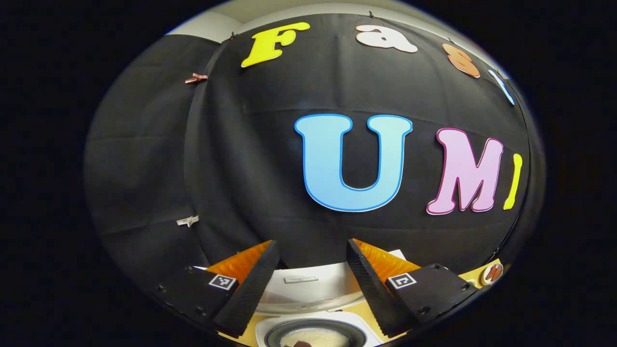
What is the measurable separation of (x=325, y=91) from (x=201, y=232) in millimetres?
781

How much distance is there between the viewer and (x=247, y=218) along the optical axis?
495 millimetres

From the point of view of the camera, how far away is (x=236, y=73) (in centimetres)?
44.0

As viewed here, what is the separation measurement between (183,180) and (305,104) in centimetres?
57.4

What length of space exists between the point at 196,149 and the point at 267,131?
327 millimetres

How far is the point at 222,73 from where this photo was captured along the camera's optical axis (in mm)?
439

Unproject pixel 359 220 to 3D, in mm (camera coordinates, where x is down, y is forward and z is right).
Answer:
(140, 404, 141)

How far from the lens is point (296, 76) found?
0.40 metres

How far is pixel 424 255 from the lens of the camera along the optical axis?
1.139 ft

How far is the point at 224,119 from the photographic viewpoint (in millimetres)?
462

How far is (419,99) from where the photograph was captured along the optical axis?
1.013ft

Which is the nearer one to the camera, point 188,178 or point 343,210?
point 343,210

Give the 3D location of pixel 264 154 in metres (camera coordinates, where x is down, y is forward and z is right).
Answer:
(-0.081, 0.469, -0.142)

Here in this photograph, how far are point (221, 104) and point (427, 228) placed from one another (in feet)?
2.82

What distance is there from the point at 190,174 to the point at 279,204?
16.37 inches

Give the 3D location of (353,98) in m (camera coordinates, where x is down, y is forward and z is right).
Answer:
(-0.255, 0.371, 0.122)

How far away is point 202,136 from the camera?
49.1cm

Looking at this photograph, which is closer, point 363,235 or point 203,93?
point 363,235

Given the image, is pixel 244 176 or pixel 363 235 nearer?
pixel 363 235

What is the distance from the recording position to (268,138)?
1.517ft

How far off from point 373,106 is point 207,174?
2.085 ft
